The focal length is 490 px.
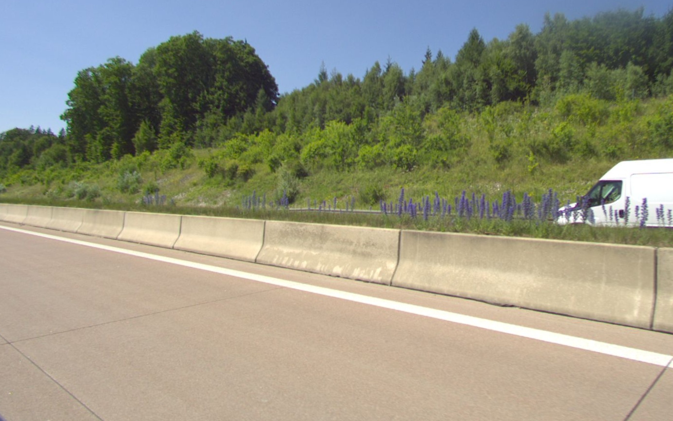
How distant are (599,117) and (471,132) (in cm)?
1228

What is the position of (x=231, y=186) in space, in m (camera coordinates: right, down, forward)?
(-12.90, -2.94, 61.49)

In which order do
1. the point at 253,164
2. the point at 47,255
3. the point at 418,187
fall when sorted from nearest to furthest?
1. the point at 47,255
2. the point at 418,187
3. the point at 253,164

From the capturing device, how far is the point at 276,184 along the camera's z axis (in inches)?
2135

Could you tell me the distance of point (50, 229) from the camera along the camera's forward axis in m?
19.6

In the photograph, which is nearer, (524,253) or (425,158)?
(524,253)

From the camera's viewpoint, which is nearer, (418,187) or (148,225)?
(148,225)

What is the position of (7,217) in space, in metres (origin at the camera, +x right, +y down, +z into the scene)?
(-15.81, 0.29, 25.06)

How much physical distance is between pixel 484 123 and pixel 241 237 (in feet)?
139

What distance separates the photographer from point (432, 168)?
133ft

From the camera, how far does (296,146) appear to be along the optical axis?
198 ft

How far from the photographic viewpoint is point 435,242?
6.90 meters

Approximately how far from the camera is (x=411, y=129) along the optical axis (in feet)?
155

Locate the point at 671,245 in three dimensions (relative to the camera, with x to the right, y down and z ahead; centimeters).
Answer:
(366, 37, 504)

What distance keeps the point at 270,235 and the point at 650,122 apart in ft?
105

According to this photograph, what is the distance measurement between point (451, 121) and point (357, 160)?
10.7 meters

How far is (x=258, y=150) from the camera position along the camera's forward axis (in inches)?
2880

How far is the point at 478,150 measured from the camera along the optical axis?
41722 millimetres

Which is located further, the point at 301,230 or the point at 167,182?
the point at 167,182

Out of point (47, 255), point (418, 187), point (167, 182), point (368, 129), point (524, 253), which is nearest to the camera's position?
point (524, 253)

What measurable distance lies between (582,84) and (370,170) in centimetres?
2898

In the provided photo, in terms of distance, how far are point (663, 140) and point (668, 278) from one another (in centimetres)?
3038

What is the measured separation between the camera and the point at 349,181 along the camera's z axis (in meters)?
46.4
